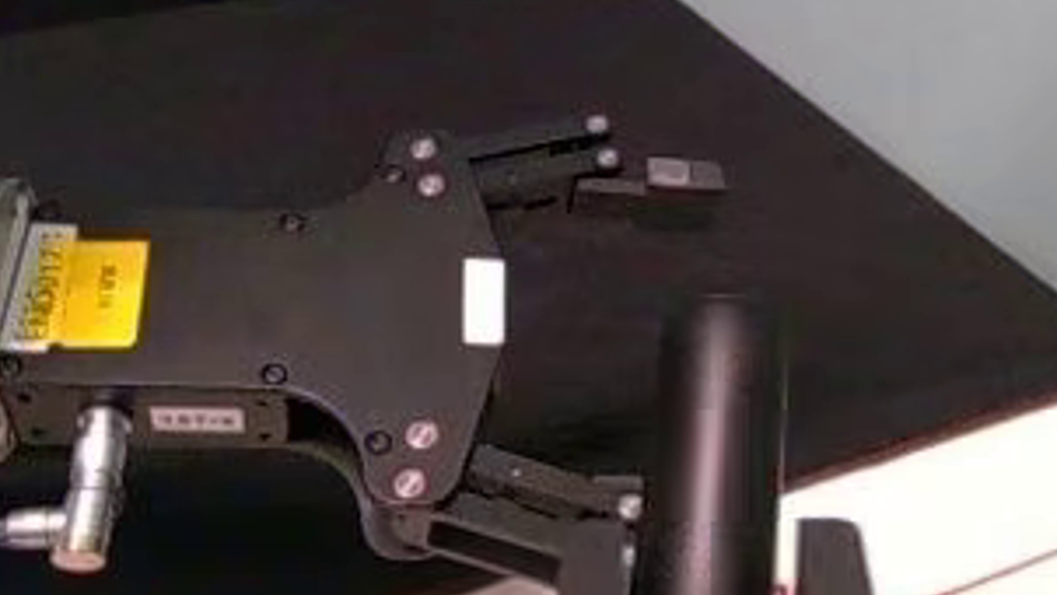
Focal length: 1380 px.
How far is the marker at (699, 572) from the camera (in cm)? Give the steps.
Physical span ≈ 1.6 cm
Opposite edges: (638, 566), (771, 579)
Span in pixels = √((771 − 638)² + (579 − 566)²) = 134 px
Distance = focal length × physical span ÷ span in pixels = 1380 × 1.6 ÷ 134 = 16.5 cm
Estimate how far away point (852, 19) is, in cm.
60.1
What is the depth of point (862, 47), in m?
0.599
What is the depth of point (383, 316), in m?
0.272
